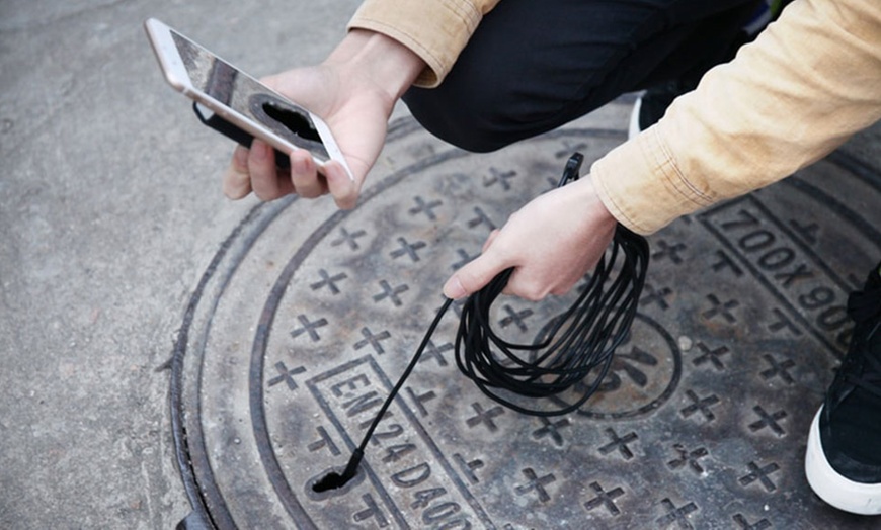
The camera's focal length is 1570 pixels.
Q: From this photo, how wide is the jacket cuff @ column 645, row 184? (in cm) No need to be exact.
A: Around 10 centimeters across.
